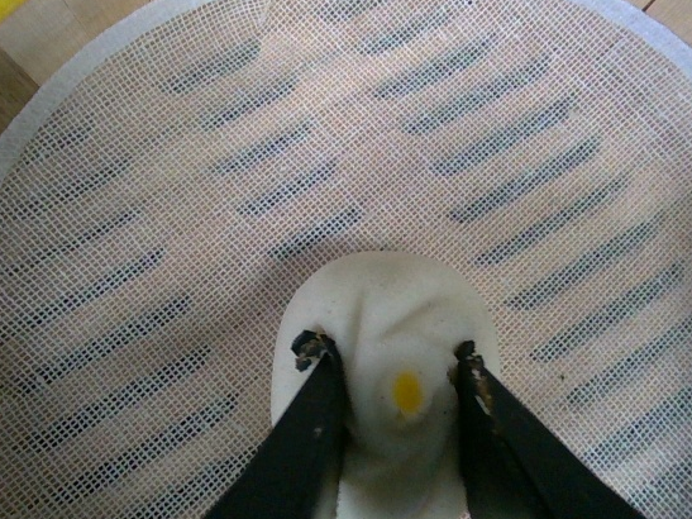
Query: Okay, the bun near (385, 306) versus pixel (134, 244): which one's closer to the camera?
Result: bun near (385, 306)
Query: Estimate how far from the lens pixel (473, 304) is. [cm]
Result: 9.9
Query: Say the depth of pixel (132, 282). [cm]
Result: 12.1
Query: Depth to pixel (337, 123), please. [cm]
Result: 13.3
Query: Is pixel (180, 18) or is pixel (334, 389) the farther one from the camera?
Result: pixel (180, 18)
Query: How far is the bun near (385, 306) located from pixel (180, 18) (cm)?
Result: 9.1
